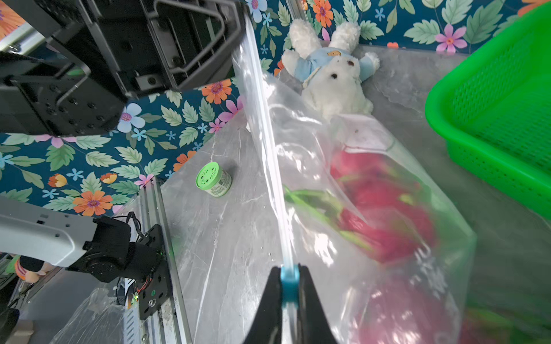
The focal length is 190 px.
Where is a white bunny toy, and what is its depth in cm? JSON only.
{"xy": [330, 72], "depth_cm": 36.6}
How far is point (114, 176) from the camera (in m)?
0.614
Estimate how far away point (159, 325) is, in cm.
36.0
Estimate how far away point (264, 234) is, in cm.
36.6
